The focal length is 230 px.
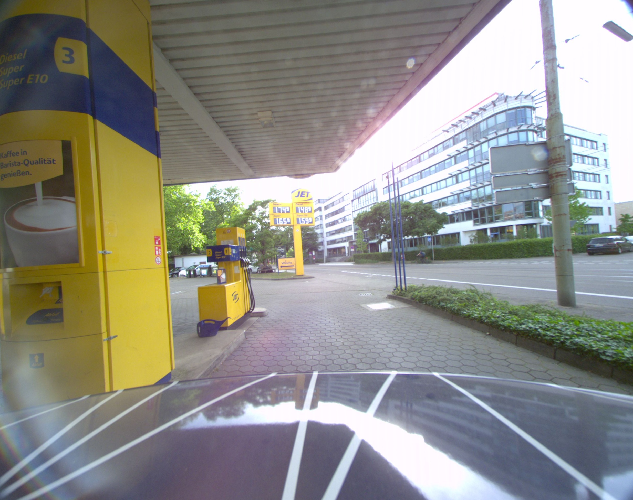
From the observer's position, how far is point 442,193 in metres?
40.1

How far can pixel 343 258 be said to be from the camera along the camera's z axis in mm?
61778

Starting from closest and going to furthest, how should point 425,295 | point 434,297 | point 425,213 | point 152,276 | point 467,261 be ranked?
1. point 152,276
2. point 434,297
3. point 425,295
4. point 467,261
5. point 425,213

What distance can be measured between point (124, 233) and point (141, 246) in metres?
0.23

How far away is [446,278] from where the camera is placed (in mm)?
14387

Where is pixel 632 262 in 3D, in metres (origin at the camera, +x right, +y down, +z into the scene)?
(20.99, 0.82, 15.45)

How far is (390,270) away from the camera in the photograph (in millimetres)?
22406

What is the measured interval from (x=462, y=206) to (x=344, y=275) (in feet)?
89.4

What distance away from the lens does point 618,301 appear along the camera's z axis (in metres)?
6.91

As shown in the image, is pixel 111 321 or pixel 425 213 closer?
pixel 111 321

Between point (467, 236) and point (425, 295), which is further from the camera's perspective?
point (467, 236)

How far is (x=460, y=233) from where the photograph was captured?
37302mm

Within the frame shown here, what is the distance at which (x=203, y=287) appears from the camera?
17258 millimetres

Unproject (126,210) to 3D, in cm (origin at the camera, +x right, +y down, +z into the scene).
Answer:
(-188, -39, 231)

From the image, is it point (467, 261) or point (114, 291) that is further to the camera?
point (467, 261)

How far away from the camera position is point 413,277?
16.4m

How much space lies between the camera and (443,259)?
31.9 metres

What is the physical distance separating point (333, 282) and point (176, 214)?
97.6ft

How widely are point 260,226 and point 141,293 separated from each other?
24.6m

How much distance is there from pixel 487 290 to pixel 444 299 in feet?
19.0

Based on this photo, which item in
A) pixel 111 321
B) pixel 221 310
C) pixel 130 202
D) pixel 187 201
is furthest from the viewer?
pixel 187 201

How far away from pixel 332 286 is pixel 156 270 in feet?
40.1

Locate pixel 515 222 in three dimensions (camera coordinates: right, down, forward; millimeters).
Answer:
(26424, -3579, 31091)
